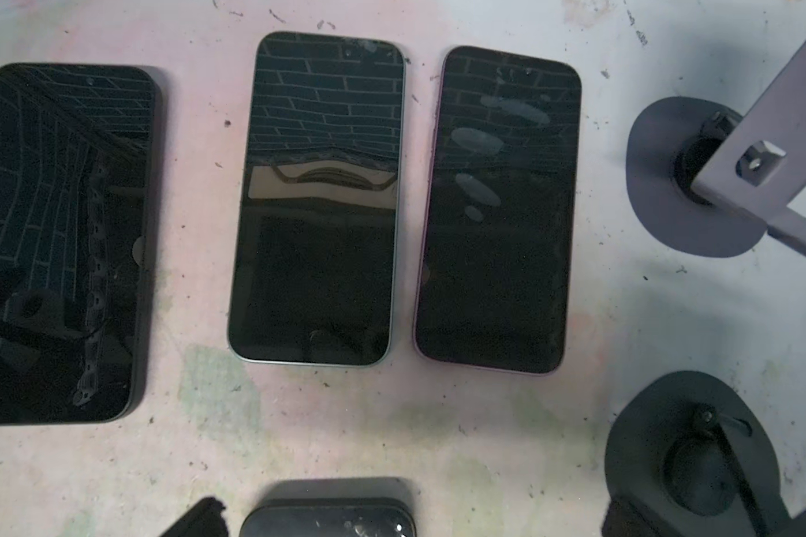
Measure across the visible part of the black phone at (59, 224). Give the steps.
Physical size ≈ 14.8 cm
Edges: (43, 423), (73, 65)
Size in pixels = sqrt((73 - 43)^2 + (423 - 65)^2) = 359 px
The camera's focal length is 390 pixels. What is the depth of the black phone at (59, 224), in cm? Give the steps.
Distance from the camera = focal length * physical size / size in pixels = 390 * 14.8 / 359 = 16.1 cm
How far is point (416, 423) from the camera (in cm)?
17.7
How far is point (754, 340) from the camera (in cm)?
19.8
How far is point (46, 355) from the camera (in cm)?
16.2
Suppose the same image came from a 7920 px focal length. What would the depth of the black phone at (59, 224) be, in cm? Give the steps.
Distance from the camera = focal length * physical size / size in pixels = 7920 * 14.8 / 359 = 326.5 cm
